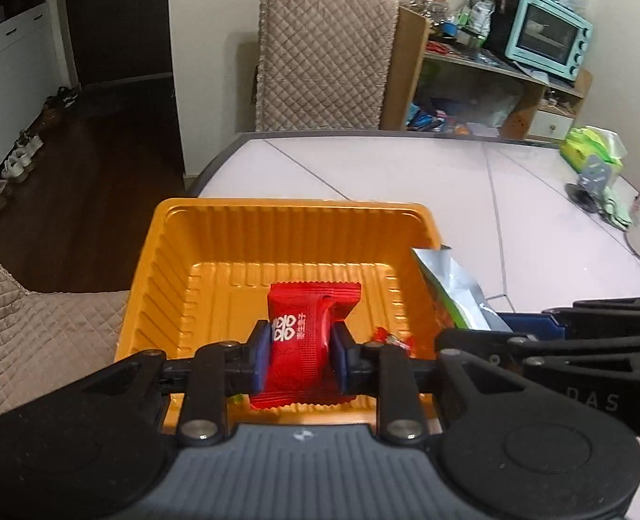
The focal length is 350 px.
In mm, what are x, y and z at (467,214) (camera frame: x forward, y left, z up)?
(469, -211, 63)

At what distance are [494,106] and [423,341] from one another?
1.339 m

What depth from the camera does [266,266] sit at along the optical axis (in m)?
0.365

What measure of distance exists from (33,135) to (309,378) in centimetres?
254.2

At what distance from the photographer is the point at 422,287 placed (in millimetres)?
330

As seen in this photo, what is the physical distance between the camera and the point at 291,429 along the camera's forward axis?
63 mm

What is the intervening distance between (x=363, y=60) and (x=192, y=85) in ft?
2.190

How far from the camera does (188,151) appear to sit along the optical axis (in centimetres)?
141.1

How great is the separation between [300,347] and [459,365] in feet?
0.236

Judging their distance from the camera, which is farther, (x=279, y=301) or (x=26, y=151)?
(x=26, y=151)

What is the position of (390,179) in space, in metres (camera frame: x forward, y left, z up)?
(0.499, -0.105, 0.118)

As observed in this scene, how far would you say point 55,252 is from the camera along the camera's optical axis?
3.921 ft

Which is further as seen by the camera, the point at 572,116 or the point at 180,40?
the point at 572,116

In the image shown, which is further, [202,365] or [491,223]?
[491,223]

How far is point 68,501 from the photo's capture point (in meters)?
0.034

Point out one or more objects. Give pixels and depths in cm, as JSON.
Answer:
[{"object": "red snack packet", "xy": [300, 346], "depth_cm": 14.3}, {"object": "orange ribbed tray", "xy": [199, 246], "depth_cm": 34.5}]

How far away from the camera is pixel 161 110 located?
6.517 feet

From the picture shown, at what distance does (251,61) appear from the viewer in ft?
3.798
